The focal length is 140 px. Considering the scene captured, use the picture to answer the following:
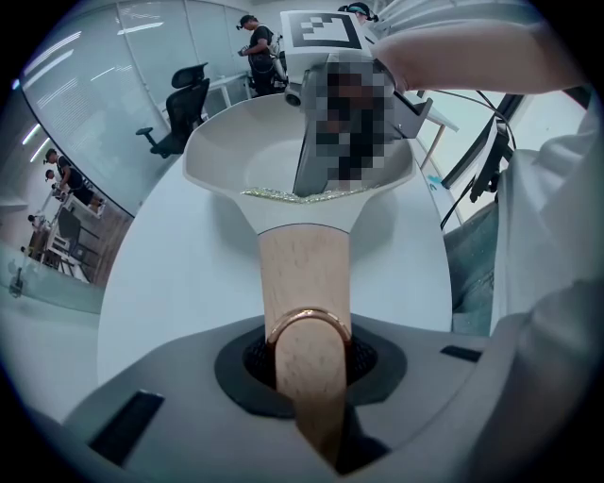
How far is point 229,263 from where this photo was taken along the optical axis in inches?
6.81

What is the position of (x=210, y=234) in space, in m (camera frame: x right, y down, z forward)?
(-0.138, -0.009, 0.190)

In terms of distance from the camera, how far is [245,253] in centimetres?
17.9

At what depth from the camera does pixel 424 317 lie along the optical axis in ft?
0.473

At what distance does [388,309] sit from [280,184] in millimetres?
241

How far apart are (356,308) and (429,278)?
0.129 m

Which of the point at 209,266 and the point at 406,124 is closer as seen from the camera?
the point at 406,124

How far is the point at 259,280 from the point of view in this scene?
165mm

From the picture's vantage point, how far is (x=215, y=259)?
17.4cm

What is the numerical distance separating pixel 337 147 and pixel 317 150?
0.017 metres

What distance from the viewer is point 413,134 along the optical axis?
0.342ft

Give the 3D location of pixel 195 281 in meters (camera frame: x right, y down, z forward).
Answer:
(-0.144, 0.055, 0.159)

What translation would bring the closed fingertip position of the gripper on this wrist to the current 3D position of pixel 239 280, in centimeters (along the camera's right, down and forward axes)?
(-8.8, -0.3, 5.4)

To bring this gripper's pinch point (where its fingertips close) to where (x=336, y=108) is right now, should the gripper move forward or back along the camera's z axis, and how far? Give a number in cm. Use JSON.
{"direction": "back", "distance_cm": 2.2}

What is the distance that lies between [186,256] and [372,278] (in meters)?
0.260

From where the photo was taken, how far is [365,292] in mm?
160

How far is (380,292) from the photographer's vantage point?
15.9 centimetres

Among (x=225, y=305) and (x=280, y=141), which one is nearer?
(x=225, y=305)

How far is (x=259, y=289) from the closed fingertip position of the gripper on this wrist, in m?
0.079

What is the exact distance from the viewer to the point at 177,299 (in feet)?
0.482

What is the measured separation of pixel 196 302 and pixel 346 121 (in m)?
0.253

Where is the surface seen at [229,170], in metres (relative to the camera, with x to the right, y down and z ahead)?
(-0.135, -0.128, 0.228)

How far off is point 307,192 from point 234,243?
12.3cm

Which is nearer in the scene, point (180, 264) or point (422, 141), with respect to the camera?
point (180, 264)

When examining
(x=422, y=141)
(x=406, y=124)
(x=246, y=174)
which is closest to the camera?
(x=406, y=124)

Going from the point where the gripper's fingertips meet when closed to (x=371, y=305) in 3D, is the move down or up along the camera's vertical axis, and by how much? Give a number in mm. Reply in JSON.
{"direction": "down", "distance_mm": 25}

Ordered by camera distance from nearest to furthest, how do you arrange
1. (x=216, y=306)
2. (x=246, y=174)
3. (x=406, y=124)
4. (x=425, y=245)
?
1. (x=406, y=124)
2. (x=216, y=306)
3. (x=425, y=245)
4. (x=246, y=174)
